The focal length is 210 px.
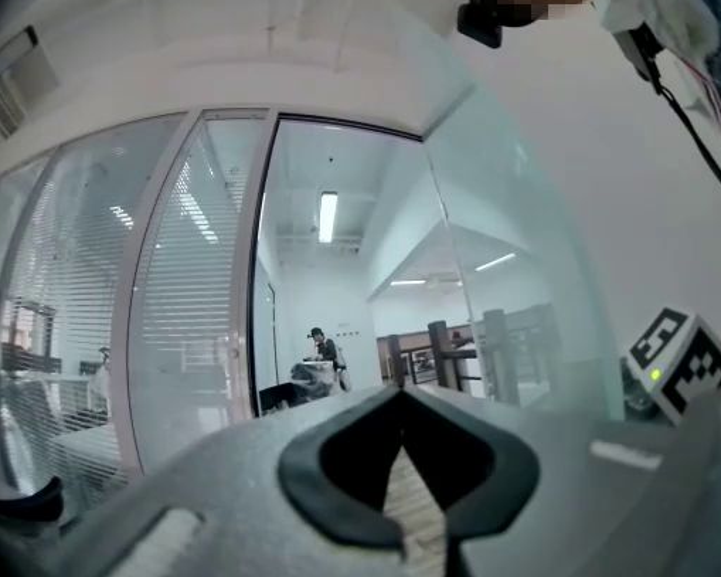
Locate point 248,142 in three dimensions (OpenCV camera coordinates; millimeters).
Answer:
(-502, -621, 773)

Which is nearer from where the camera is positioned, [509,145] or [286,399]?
[509,145]

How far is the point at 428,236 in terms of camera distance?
6.807 feet

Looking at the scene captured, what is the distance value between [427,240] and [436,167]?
1232 mm

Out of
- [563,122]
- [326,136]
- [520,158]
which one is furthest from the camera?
[326,136]

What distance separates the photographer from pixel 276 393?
1349mm

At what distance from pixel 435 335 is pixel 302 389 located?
3.972 feet

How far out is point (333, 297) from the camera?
13.492 feet

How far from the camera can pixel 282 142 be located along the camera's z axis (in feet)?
7.481

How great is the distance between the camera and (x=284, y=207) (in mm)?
3290

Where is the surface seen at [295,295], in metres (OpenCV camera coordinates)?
(-1.215, 0.134, 3.946)

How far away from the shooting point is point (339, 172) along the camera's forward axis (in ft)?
9.131

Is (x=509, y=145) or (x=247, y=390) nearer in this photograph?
(x=247, y=390)

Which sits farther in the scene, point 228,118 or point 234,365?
point 228,118

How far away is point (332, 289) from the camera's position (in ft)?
13.597

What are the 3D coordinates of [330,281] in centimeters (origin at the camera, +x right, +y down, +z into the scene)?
(-58.6, -13.8, 419.5)

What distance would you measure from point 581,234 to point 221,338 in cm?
124.9

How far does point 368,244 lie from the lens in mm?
3784

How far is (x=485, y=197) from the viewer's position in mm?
900

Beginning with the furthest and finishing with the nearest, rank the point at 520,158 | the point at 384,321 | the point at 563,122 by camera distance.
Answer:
the point at 384,321
the point at 520,158
the point at 563,122

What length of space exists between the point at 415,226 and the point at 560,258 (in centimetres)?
173.4

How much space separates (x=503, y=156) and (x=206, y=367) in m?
1.398

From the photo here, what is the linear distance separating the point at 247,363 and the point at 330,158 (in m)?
2.787
